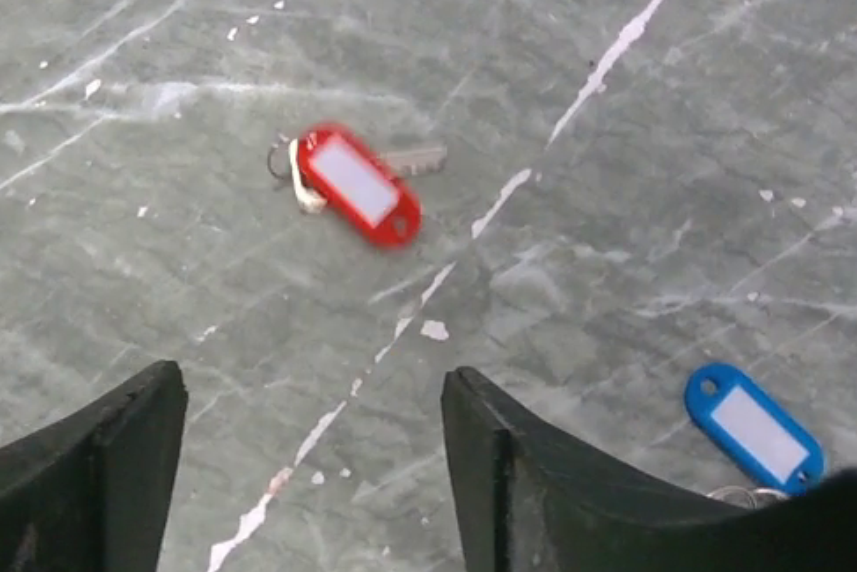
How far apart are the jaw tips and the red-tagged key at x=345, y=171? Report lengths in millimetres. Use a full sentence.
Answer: Measured from the fingertips, the red-tagged key at x=345, y=171 is 96 millimetres away.
